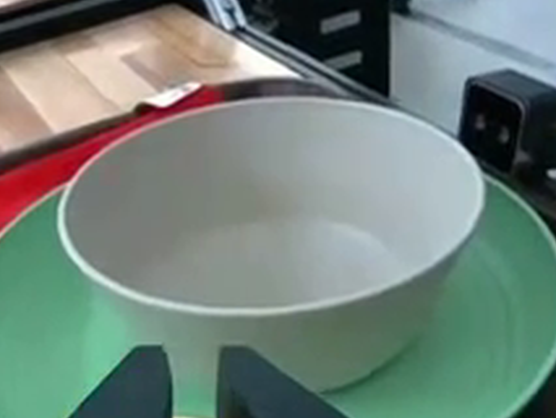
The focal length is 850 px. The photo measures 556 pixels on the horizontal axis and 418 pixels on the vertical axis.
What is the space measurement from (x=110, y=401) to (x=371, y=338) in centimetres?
23.6

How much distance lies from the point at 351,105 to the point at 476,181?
0.087 metres

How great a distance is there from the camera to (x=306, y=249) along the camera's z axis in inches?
16.76

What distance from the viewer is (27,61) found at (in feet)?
2.417

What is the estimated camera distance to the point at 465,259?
39.9cm

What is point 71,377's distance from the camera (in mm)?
360

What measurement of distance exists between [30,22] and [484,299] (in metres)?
0.553

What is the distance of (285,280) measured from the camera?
41.4 cm

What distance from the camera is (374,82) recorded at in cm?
98.5

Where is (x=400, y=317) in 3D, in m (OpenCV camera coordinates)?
(0.043, 0.039, 0.317)

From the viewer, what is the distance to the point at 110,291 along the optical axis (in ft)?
0.995

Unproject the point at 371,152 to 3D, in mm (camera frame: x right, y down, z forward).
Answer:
(42, -26, 413)

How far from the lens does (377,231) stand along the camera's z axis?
416 mm

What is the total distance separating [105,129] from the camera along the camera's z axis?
55.4cm

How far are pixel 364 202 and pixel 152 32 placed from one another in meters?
0.407

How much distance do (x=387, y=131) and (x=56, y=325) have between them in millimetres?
178

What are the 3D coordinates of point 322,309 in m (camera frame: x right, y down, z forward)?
(0.013, 0.033, 0.286)

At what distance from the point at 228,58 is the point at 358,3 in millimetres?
280
